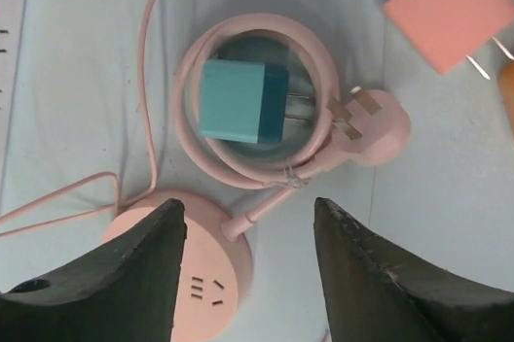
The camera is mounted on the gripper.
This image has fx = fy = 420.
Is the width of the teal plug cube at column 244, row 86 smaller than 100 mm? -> Yes
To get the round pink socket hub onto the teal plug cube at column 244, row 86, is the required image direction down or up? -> up
